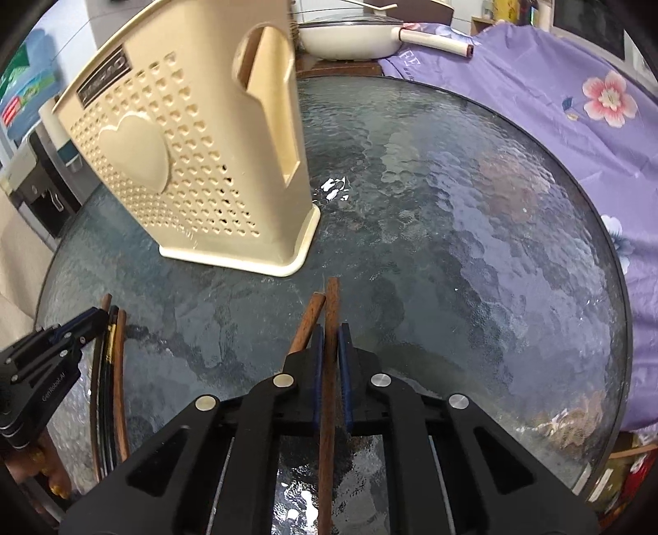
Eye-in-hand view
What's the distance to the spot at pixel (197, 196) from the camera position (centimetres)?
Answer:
Approximately 11.1 centimetres
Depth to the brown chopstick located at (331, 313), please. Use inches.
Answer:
Approximately 5.3 inches
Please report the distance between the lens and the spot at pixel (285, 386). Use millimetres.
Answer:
Approximately 72 millimetres
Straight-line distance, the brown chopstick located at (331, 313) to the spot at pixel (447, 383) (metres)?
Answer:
Approximately 0.074 metres
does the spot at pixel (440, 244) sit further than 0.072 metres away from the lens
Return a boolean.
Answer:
True
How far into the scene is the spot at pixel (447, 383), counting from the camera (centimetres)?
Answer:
Approximately 11.1 centimetres
